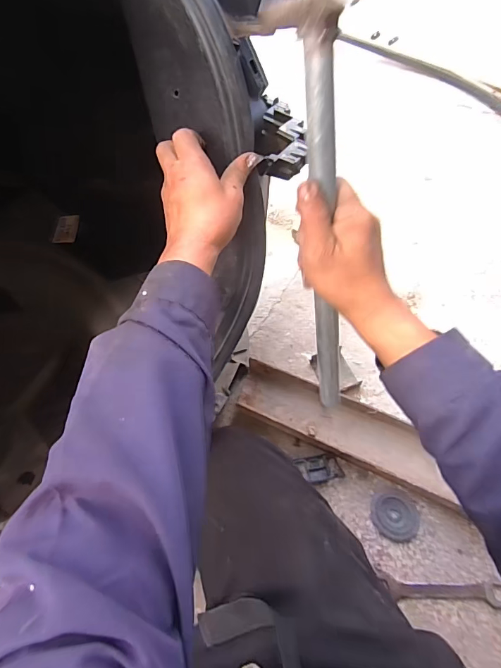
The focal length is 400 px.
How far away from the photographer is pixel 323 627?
490mm

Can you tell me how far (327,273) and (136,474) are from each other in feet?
0.758

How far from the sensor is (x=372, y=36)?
1.754 metres

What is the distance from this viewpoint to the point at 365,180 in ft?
4.570

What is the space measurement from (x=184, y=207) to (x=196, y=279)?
0.088m

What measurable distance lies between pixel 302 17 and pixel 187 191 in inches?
7.09

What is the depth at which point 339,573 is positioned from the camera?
0.525 metres

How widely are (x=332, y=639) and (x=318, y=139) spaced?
1.663ft

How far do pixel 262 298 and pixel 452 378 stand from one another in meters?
0.775

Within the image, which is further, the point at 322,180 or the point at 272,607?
the point at 272,607

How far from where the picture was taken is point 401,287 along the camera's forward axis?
1182 mm

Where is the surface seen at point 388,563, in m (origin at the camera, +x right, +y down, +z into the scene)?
(0.253, 0.423, 0.876)

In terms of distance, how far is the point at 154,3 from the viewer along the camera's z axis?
1.184 ft

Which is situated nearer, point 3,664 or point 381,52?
point 3,664

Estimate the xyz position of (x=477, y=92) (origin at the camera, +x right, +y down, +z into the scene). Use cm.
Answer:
(87.2, -95.5, 153.7)

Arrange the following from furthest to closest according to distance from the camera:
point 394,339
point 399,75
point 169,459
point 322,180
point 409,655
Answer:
point 399,75 → point 409,655 → point 394,339 → point 322,180 → point 169,459

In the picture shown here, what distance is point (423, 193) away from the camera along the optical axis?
1352 mm

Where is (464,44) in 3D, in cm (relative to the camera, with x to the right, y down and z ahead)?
(98.1, -135.4, 178.7)

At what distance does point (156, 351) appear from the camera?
0.301 m

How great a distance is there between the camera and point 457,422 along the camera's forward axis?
0.364 meters

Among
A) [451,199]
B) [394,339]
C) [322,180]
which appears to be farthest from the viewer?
[451,199]

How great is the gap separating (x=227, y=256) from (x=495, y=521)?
0.377 m

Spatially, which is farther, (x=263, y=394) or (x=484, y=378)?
(x=263, y=394)
